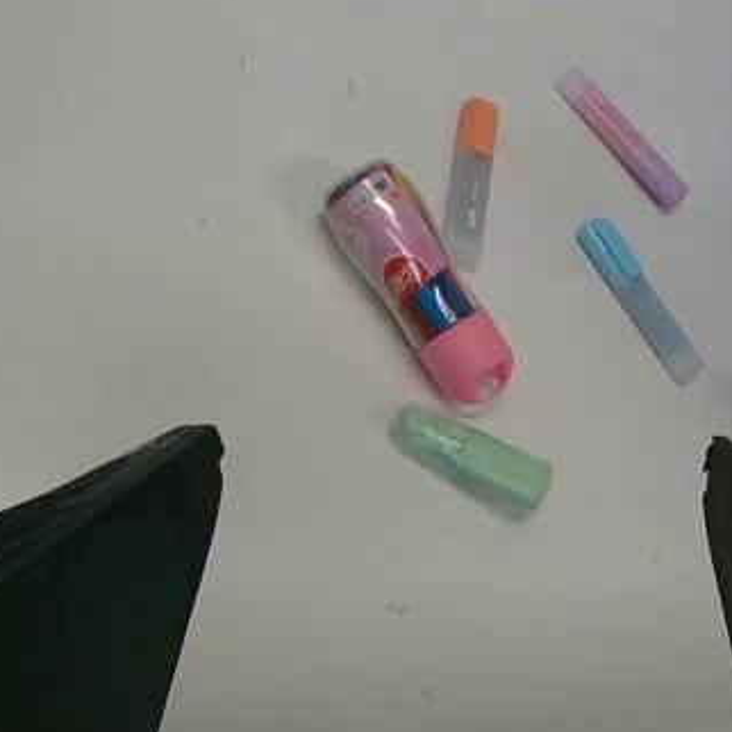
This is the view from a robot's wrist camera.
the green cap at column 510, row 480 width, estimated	0.03m
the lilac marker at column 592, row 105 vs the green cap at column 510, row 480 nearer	the green cap
